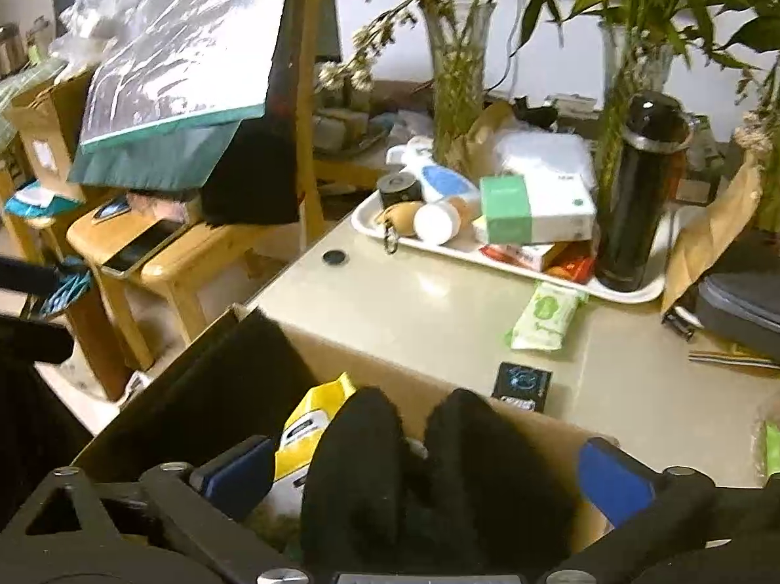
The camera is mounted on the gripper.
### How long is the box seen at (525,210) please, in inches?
approximately 5.3 in

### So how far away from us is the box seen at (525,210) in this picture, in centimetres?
approximately 55.9 cm

